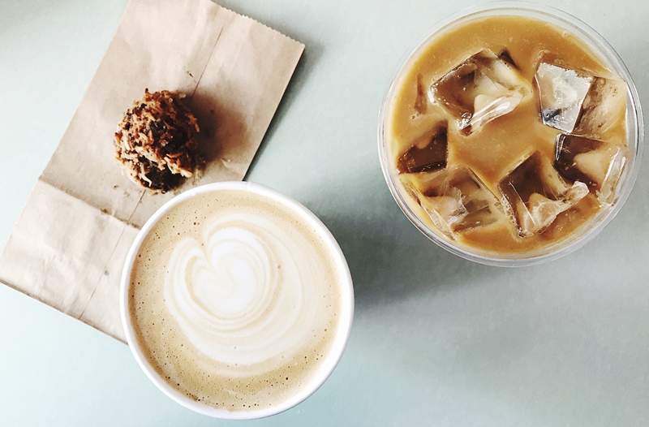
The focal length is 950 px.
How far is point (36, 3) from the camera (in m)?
0.42
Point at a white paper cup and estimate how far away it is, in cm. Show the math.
Position in the image: (337, 339)
Endpoints: (121, 312), (353, 297)
Size in pixels = √((353 - 121)² + (312 - 297)²) = 232 px
Actual size ≈ 8.9 cm
Depth = focal length · actual size / size in pixels = 950 · 8.9 / 232 = 36.4 cm
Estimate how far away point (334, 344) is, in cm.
36.6
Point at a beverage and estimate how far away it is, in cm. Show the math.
Position in the image: (508, 137)
Endpoints: (384, 118), (632, 154)
Size in pixels = √((632 - 384)² + (154 - 118)²) = 251 px
Actual size ≈ 9.2 cm
Depth = focal length · actual size / size in pixels = 950 · 9.2 / 251 = 34.8 cm
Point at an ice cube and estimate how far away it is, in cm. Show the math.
Position in the image: (453, 199)
Endpoints: (402, 178), (499, 217)
Size in pixels = √((499 - 402)² + (217 - 178)²) = 105 px
Actual size ≈ 3.8 cm
Depth = focal length · actual size / size in pixels = 950 · 3.8 / 105 = 34.4 cm
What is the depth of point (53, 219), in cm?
40.7
